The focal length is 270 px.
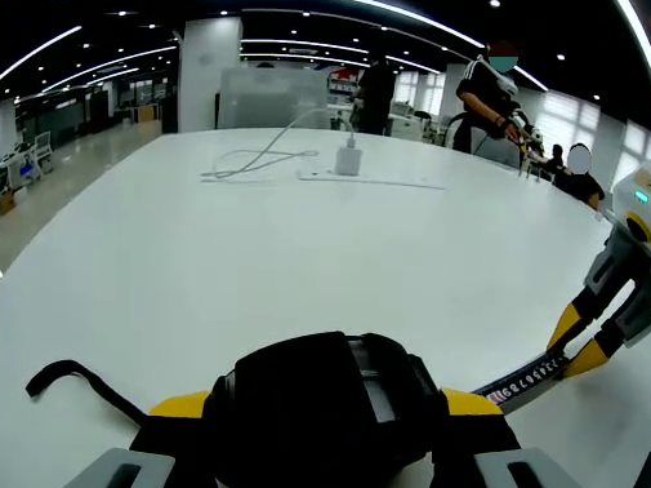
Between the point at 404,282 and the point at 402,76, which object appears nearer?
the point at 404,282

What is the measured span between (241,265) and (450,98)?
657.9 centimetres

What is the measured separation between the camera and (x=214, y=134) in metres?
0.813

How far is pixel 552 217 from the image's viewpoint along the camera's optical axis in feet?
1.850

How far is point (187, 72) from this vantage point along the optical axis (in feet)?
10.094

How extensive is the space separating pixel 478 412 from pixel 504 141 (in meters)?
1.558

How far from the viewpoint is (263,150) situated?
63.6cm

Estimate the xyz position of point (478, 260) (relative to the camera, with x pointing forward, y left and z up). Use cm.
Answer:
(29.8, -18.9, -1.6)

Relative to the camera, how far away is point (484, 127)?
3.760 ft

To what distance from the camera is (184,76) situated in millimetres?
3084

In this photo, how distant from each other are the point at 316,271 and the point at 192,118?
4.335 meters

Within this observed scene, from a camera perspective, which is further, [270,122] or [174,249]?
[270,122]

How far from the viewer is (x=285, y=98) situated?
0.997 m

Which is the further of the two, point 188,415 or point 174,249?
point 174,249

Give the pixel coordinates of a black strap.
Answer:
[53, 373]

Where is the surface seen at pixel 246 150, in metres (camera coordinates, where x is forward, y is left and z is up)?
(0.621, 0.191, 0.230)

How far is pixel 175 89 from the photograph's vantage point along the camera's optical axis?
3.269 metres

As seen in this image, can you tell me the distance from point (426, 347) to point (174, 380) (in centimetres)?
17.5
